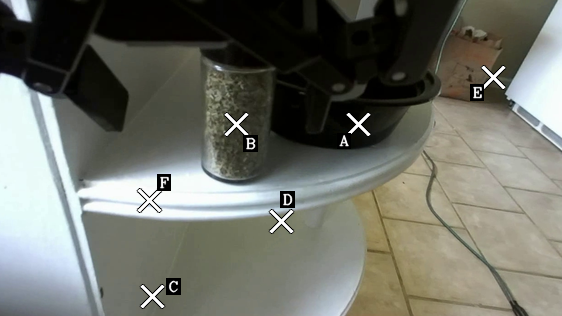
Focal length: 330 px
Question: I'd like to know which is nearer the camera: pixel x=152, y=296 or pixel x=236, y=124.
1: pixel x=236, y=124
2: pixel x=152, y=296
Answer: 1

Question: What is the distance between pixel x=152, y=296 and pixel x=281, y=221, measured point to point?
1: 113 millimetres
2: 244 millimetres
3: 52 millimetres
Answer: 2

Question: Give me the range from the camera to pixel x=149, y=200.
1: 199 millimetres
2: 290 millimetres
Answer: 1

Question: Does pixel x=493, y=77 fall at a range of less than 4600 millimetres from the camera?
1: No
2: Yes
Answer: 2

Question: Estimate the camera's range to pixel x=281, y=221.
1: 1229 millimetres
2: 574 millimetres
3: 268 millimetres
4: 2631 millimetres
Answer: 2

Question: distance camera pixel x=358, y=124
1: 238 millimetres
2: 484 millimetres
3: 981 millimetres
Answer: 1

